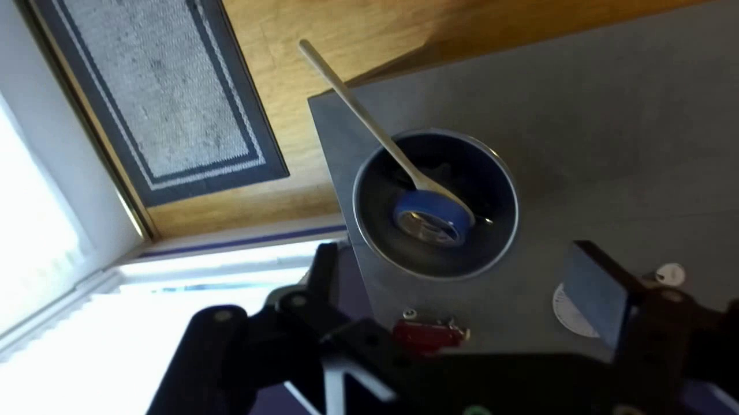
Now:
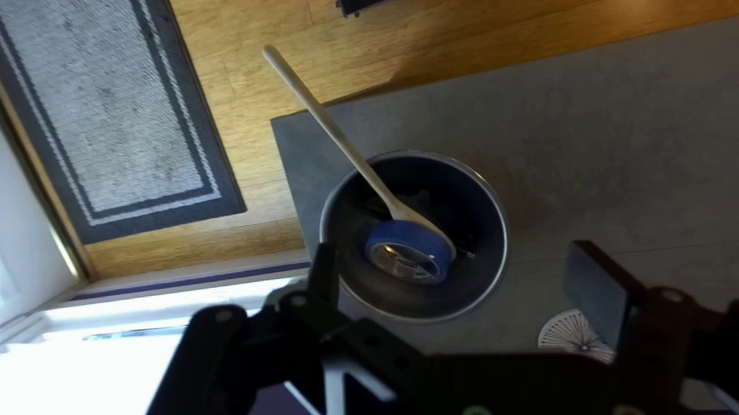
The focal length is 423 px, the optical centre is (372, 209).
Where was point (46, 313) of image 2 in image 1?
[120, 269]
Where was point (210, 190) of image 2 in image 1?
[255, 156]
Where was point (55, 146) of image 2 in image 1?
[116, 117]
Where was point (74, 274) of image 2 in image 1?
[139, 234]
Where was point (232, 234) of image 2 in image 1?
[277, 197]
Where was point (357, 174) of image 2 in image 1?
[383, 149]
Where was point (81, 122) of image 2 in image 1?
[137, 94]
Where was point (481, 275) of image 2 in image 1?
[496, 239]
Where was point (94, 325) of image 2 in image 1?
[161, 279]
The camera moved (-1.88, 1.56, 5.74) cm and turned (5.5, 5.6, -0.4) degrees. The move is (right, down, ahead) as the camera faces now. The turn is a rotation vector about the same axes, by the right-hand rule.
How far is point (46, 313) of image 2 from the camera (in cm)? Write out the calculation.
Same point in image 1: (120, 269)
Lens distortion: small
With the camera's turn undone = (120, 269) rotated by (-5.5, -5.6, 0.4) degrees = (54, 315)
Parallax in x = 54 - 46 = 8 px, too small to triangulate
Estimated depth ≈ 161.6 cm
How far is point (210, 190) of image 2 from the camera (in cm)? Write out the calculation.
Same point in image 1: (255, 156)
Lens distortion: small
With the camera's turn undone = (255, 156) rotated by (-5.5, -5.6, 0.4) degrees = (210, 195)
Parallax in y = 195 - 190 = 5 px, too small to triangulate
Estimated depth ≈ 150.2 cm
